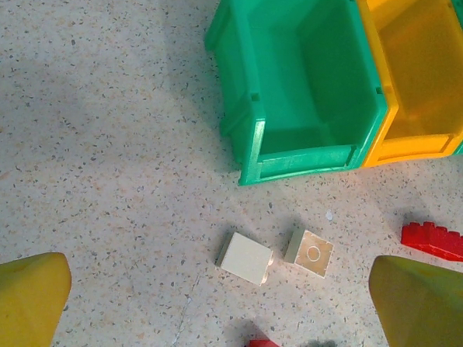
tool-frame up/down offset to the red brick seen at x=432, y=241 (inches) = 5.0 down
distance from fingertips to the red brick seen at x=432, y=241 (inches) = 11.3
